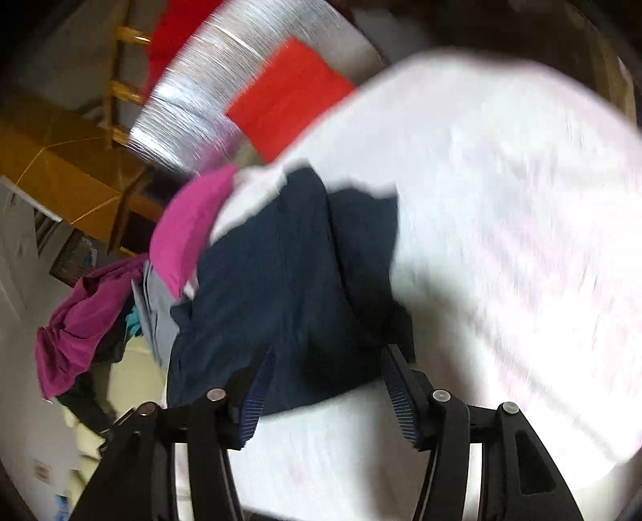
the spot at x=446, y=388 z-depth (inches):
5.9
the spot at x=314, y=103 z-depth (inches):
23.7
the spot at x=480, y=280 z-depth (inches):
6.5
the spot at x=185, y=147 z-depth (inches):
32.5
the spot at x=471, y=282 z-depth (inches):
6.7
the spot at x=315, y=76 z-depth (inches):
22.5
